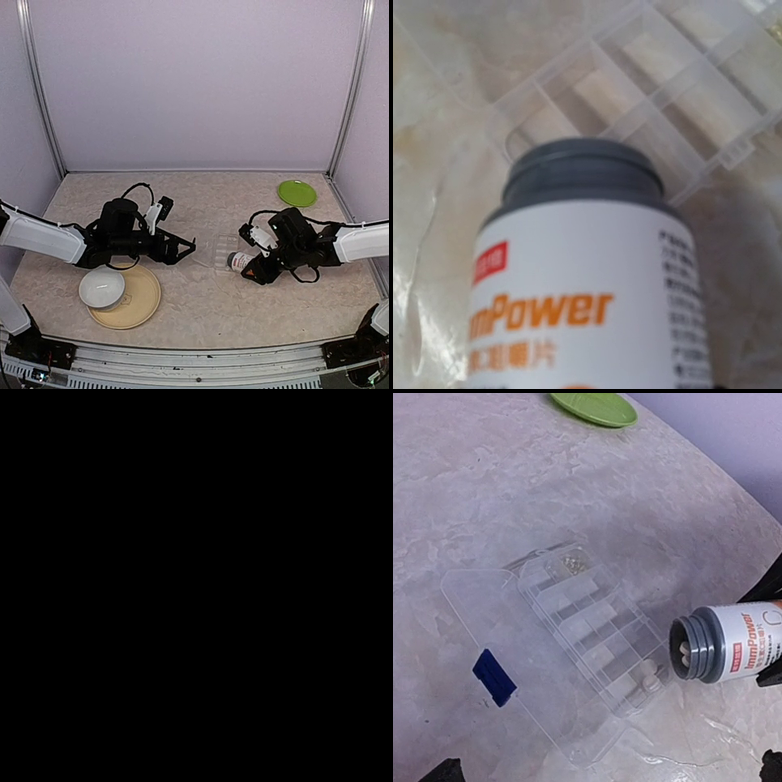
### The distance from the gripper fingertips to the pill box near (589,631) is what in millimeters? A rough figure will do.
Around 162mm, I'd say.

